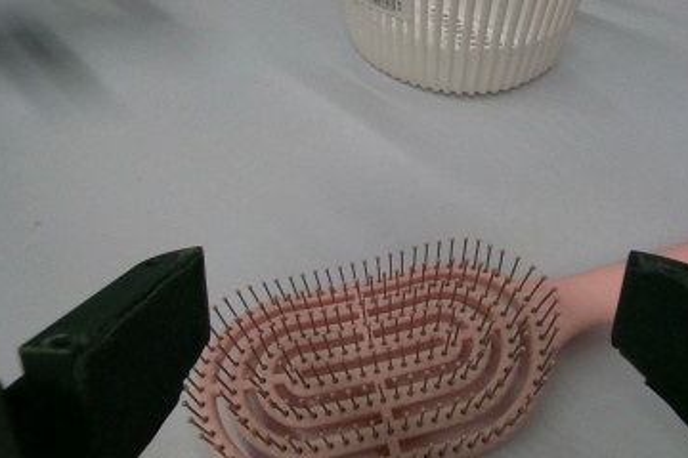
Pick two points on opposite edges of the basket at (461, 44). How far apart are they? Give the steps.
Actual span ≈ 12.7 cm
Opposite edges: (356, 47), (562, 47)
Span in the image = 562 − 356 = 206 px
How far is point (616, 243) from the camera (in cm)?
18.1
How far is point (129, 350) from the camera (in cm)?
6.1
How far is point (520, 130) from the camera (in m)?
0.230
